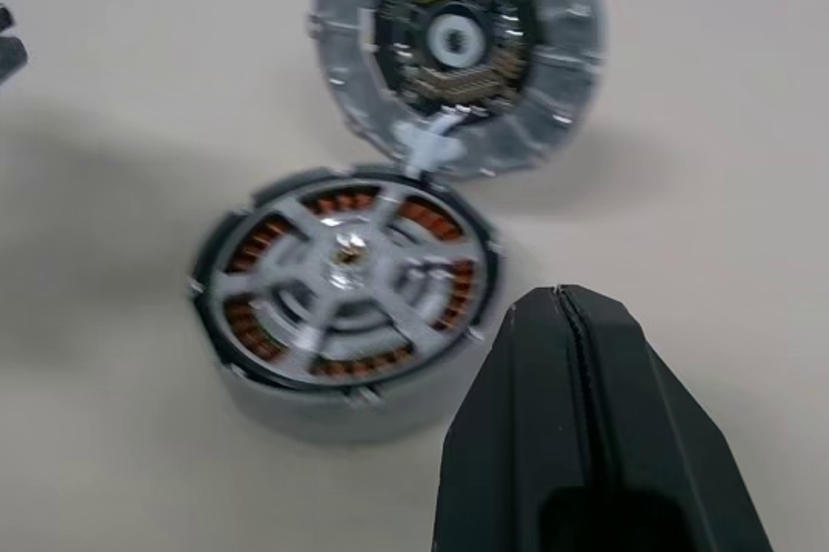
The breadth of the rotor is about ninety-one millimetres.
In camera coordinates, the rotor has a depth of one hundred ninety-two millimetres.
